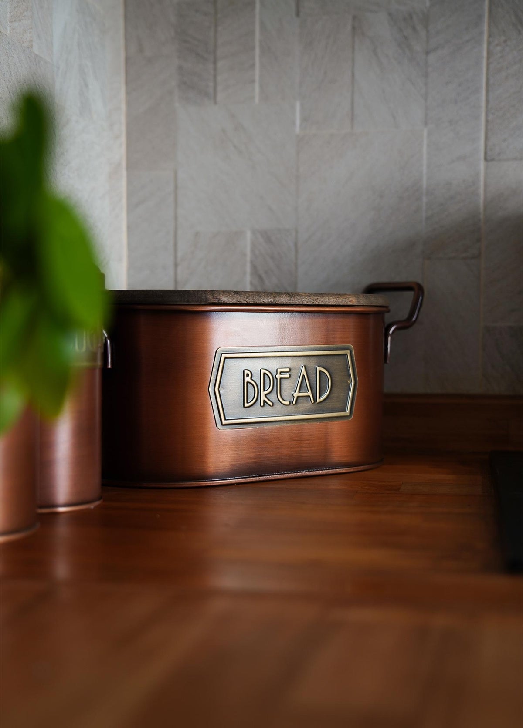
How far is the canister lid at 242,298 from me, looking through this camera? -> 1.19 metres
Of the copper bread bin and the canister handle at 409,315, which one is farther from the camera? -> the canister handle
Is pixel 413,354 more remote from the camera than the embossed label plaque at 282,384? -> yes
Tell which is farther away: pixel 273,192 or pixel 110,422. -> pixel 273,192
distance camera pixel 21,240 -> 0.80 metres
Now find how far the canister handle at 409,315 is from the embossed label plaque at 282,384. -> 0.24 metres
